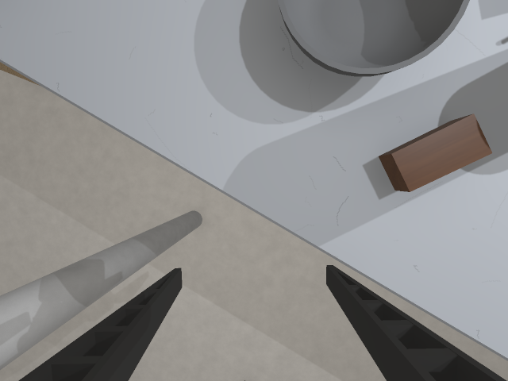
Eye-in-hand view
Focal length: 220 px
Prompt: Does the ray from the fingers go within 5.1 centimeters of the surface at (322, 129)?
A: Yes B: No
Response: B

Prompt: Is the gripper more to the left than the surface at (164, 78) is?
A: No B: Yes
Response: A

Prompt: The block: how do the jaws need to move on all three axes to get there?
A: left: 10.9 centimeters; down: 7.5 centimeters; forward: 0.1 centimeters B: left: 10.9 centimeters; up: 7.5 centimeters; forward: 0.1 centimeters C: right: 10.9 centimeters; down: 7.5 centimeters; forward: 0.1 centimeters D: right: 10.9 centimeters; up: 7.5 centimeters; forward: 0.1 centimeters
Response: D

Prompt: How far forward must the end effector still travel before its fingertips come level with the surface at (463, 187)?
A: 1.4 centimeters B: 2.5 centimeters
Response: A

